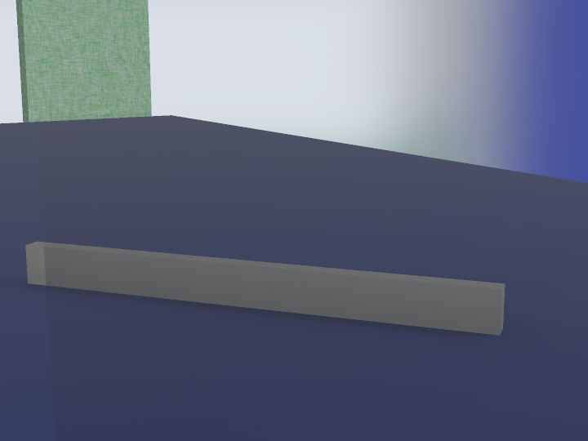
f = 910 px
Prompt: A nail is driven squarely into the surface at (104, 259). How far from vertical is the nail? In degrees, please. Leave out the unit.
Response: 90

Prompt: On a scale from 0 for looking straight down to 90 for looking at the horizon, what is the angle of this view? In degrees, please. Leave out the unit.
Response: 79

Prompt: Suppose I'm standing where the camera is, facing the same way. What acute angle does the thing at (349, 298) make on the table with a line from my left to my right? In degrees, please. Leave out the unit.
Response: 21

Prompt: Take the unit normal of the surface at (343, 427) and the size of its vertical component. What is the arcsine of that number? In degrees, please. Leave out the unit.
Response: 90

